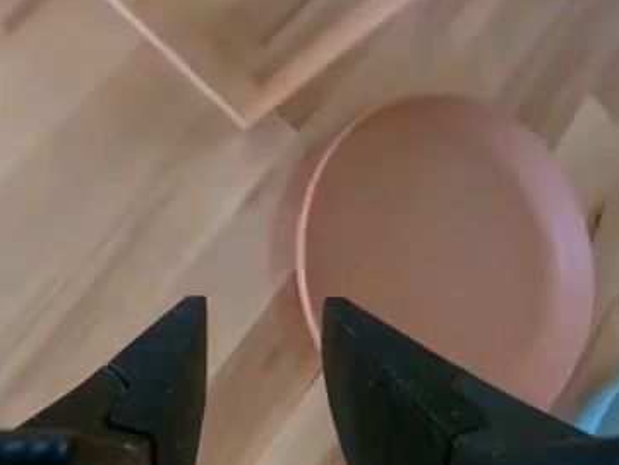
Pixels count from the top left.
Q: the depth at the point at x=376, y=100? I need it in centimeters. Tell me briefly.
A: The point at x=376, y=100 sits 32.6 cm from the camera.
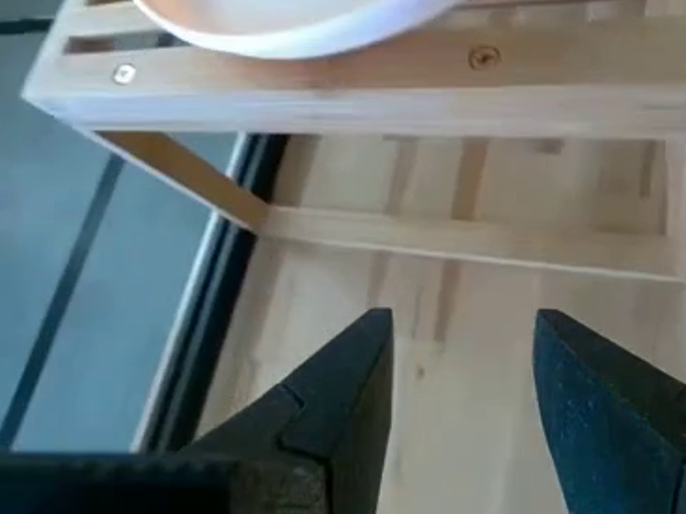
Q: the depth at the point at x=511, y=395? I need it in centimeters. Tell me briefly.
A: The point at x=511, y=395 sits 29.0 cm from the camera.
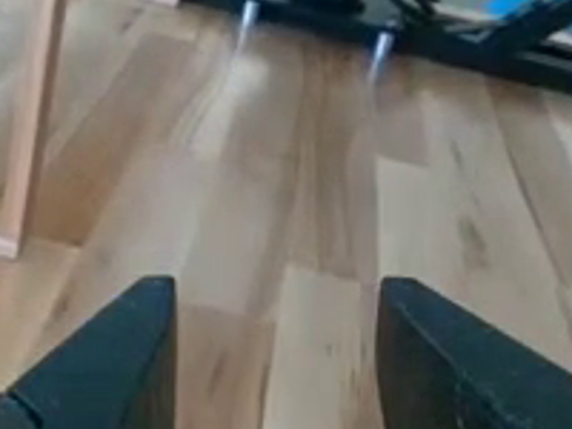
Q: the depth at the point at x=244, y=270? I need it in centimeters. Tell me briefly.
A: The point at x=244, y=270 sits 41.9 cm from the camera.
